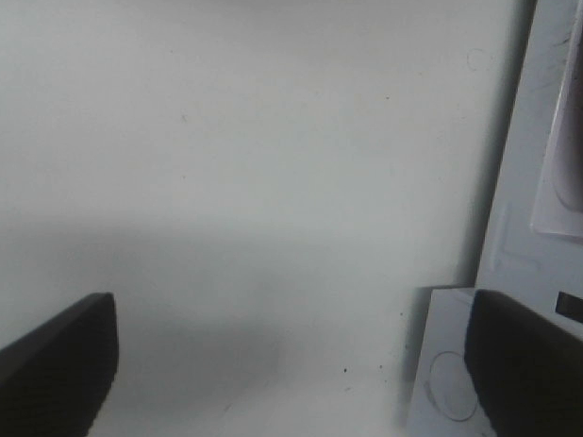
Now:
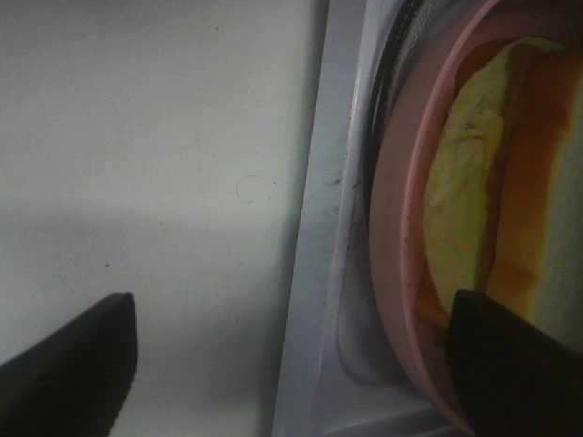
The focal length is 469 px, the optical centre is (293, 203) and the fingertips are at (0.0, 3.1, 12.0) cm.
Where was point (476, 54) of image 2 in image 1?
out of view
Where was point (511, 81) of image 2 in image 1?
out of view
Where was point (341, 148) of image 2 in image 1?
[569, 16]
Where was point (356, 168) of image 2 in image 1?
[581, 29]
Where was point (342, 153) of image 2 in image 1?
[572, 18]
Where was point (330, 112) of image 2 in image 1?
out of view
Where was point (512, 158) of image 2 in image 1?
out of view
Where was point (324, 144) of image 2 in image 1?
[550, 18]
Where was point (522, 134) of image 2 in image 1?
out of view
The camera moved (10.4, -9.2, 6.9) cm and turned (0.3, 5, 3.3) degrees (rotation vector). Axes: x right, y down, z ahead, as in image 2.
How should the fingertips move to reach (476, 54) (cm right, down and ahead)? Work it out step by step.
Match in image 1: out of view, so can't triangulate
Estimated depth: about 21.7 cm
Right of the camera = (x - centre x) * depth / focal length = (476 - 293) * 21.7 / 469 = 8.5 cm
Down from the camera = (y - centre y) * depth / focal length = (54 - 203) * 21.7 / 469 = -6.9 cm
From the fingertips = (right, down, depth) - fingertips = (8.5, -6.9, 21.7) - (0.0, 3.1, 12.0) = (8.5, -10.0, 9.7) cm
Is that point where the fingertips would close? no
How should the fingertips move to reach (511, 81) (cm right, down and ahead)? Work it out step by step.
Match in image 1: out of view, so can't triangulate
Estimated depth: about 22.6 cm
Right of the camera = (x - centre x) * depth / focal length = (511 - 293) * 22.6 / 469 = 10.5 cm
Down from the camera = (y - centre y) * depth / focal length = (81 - 203) * 22.6 / 469 = -5.9 cm
From the fingertips = (right, down, depth) - fingertips = (10.5, -5.9, 22.6) - (0.0, 3.1, 12.0) = (10.5, -9.0, 10.6) cm
Is that point where the fingertips would close? no
